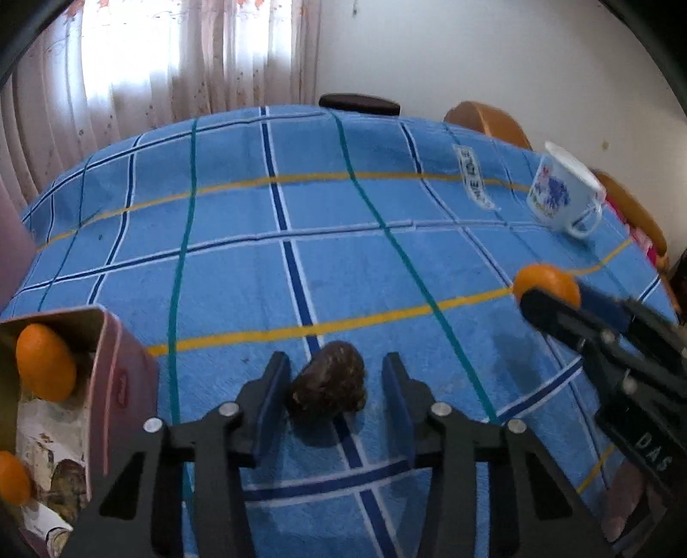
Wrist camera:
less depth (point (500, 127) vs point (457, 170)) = Point (457, 170)
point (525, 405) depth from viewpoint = 113 mm
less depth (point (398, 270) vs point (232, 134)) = Point (398, 270)
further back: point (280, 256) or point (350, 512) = Point (280, 256)
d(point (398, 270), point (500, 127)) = 1295 mm
